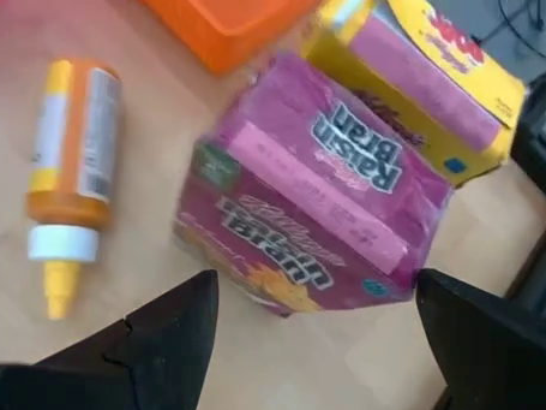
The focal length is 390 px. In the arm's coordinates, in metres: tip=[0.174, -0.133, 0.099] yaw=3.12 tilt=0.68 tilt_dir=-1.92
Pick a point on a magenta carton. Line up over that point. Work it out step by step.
Magenta carton: pixel (313, 198)
Spot straight below the gripper: (249, 304)
Offset right in the picture ≈ -0.005 m (measured in the arm's xy plane; from this camera angle, the point appears right of the landing spot)
Offset up in the picture ≈ 0.021 m
Picture right, in the arm's axes = (cos(yaw), sin(yaw)) = (cos(3.12), sin(3.12)) = (-1.000, 0.022)
Picture up, in the arm's axes = (-sin(yaw), cos(yaw)) = (-0.022, -1.000)
Move = offset right × picture right + offset up × picture up = -0.005 × (-1.000, 0.022) + 0.021 × (-0.022, -1.000) = (0.005, -0.021) m
Target = tip + move = (0.174, -0.133) + (0.005, -0.021) = (0.179, -0.154) m
Length of the move = √(0.005² + (-0.021)²) = 0.022 m
Lined up before the move (within 0.02 m)? 0.022 ≥ 0.02, so no
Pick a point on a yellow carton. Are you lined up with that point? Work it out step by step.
Yellow carton: pixel (433, 60)
Spot straight below the gripper: (249, 304)
Offset right in the picture ≈ 0.033 m
Offset up in the picture ≈ 0.066 m
Picture right, in the arm's axes = (cos(yaw), sin(yaw)) = (cos(3.12), sin(3.12)) = (-1.000, 0.022)
Picture up, in the arm's axes = (-sin(yaw), cos(yaw)) = (-0.022, -1.000)
Move = offset right × picture right + offset up × picture up = 0.033 × (-1.000, 0.022) + 0.066 × (-0.022, -1.000) = (-0.034, -0.065) m
Target = tip + move = (0.174, -0.133) + (-0.034, -0.065) = (0.140, -0.198) m
Length of the move = √((-0.034)² + (-0.065)²) = 0.073 m
Lined up (within 0.02 m)? 0.073 ≥ 0.02, so no
